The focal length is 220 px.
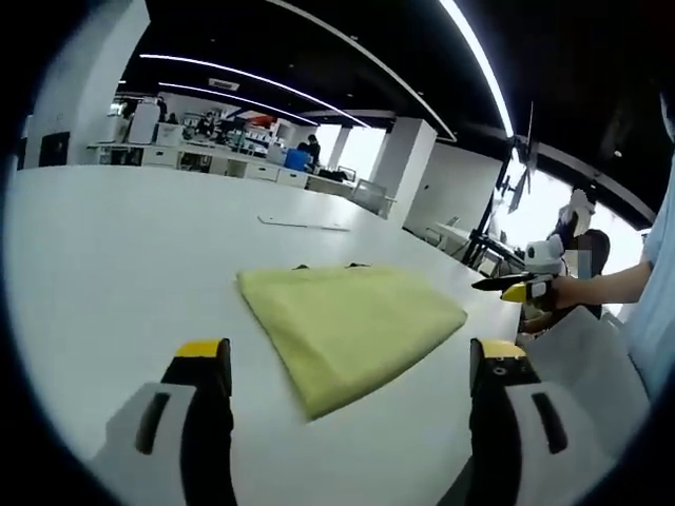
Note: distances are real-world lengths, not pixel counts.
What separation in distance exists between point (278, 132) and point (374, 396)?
18.943 ft

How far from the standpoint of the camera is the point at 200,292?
0.22m

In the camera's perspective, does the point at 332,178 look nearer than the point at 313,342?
No

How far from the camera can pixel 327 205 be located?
1002 millimetres

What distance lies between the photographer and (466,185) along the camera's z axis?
4429 mm

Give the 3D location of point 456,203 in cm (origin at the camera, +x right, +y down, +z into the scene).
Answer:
(246.5, -98.6, 459.3)

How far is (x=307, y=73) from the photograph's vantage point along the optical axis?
3335mm

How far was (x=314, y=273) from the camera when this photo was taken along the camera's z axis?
1.165ft

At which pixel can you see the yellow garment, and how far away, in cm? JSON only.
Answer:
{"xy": [348, 327], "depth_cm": 26.0}

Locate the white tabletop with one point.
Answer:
(116, 253)

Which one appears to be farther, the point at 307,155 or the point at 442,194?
the point at 442,194

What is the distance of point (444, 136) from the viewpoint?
4456 mm

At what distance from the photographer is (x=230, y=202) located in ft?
1.87

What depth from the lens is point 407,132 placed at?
4.13 metres

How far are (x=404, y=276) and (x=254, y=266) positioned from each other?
1.014 feet

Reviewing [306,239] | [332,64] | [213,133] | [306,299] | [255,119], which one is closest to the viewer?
[306,299]

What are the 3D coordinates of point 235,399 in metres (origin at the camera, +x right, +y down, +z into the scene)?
(-0.088, 0.119, 0.127)

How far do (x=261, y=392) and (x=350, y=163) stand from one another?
621.3 centimetres

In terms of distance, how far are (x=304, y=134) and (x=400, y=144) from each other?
3.13 meters
